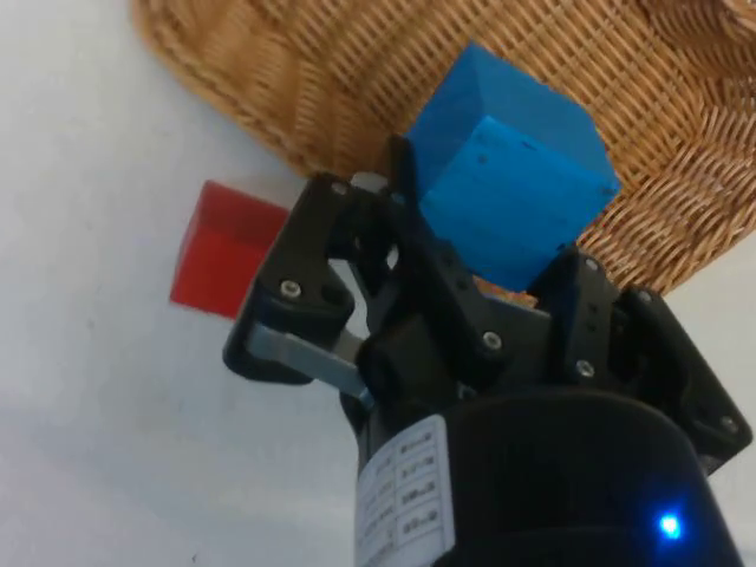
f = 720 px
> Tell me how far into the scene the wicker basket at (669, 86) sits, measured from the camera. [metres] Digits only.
0.367
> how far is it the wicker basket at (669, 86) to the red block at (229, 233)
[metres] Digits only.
0.234
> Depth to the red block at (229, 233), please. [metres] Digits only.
0.360
